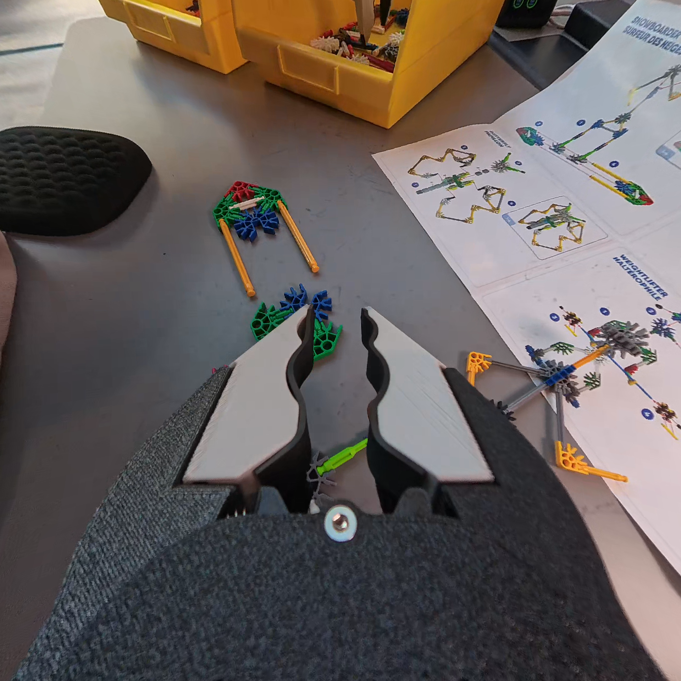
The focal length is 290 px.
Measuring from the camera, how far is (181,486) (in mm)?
62

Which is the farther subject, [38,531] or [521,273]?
[521,273]

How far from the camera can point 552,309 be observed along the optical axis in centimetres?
21.2

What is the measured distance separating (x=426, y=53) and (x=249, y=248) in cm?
26.3

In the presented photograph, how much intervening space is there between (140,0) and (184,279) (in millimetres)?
395

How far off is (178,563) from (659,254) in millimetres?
350

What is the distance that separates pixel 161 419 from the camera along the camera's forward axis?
181 mm

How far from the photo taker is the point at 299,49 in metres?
0.289

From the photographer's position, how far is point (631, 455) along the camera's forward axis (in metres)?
0.167

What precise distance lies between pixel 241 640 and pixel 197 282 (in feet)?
0.755

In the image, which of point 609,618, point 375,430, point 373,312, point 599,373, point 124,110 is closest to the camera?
point 609,618

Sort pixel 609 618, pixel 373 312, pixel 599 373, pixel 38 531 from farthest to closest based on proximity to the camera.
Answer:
1. pixel 599 373
2. pixel 38 531
3. pixel 373 312
4. pixel 609 618

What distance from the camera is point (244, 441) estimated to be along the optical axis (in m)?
0.071

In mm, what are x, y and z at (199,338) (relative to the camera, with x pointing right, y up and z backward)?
(-102, 1, -205)

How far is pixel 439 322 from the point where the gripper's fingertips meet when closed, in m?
0.092

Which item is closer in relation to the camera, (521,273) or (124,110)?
(521,273)

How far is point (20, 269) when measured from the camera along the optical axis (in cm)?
23.4

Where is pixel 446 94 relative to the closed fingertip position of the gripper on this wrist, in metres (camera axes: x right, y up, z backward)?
(0.127, 0.280, -0.190)

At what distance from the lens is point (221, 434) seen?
73mm

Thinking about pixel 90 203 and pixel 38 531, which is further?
pixel 90 203

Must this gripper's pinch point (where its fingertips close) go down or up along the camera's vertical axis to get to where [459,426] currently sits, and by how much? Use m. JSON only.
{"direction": "down", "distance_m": 0.037}

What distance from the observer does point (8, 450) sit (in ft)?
0.567

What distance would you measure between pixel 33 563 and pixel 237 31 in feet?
1.590

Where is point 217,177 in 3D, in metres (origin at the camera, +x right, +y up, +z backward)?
(-0.121, 0.162, -0.283)

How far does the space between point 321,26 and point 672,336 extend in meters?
0.528

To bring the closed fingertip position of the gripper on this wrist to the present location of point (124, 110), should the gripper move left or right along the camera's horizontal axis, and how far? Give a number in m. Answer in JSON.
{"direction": "left", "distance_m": 0.255}

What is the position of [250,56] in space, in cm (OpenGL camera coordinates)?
(-10.3, 32.4, -32.6)
